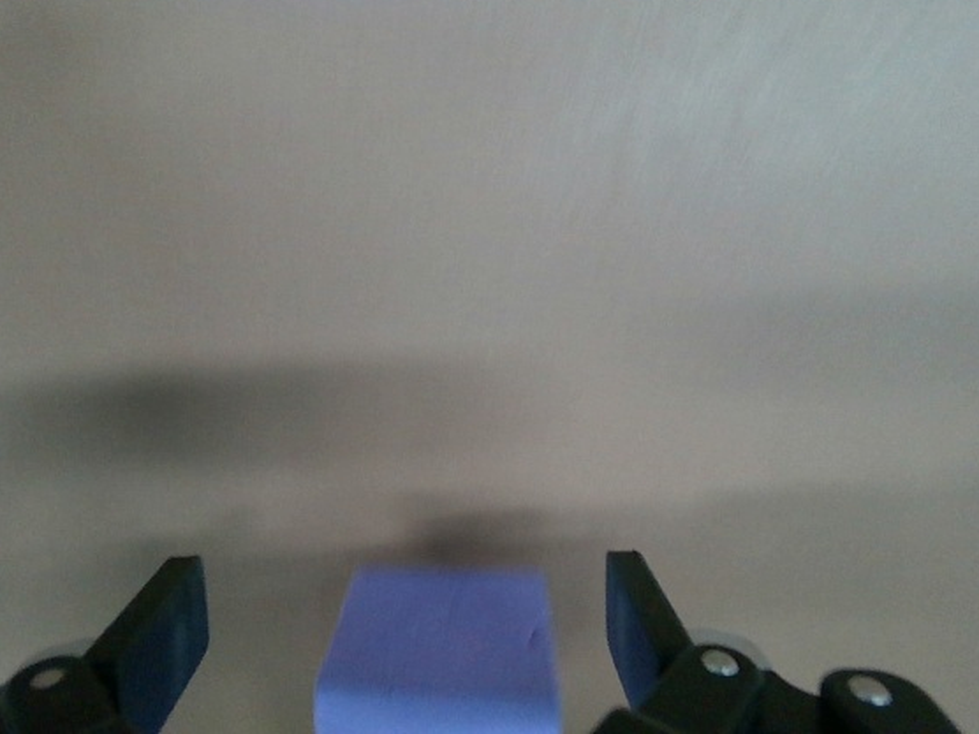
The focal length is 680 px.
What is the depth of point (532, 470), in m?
0.21
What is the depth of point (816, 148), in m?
0.20
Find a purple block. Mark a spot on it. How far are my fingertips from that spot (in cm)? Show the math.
Where the fingertips would meet: pixel (408, 562), depth ≈ 16.4 cm
Purple block: pixel (441, 655), depth ≈ 15.1 cm
Ahead = object depth − fingertip depth = 15.1 − 16.4 = -1.3 cm
Right of the fingertips ≈ 0.8 cm
Down from the fingertips ≈ 1.7 cm
Distance = √(ahead² + right² + down²) = √((-1.3)² + 0.8² + 1.7²) = 2.3 cm
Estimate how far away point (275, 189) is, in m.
0.20
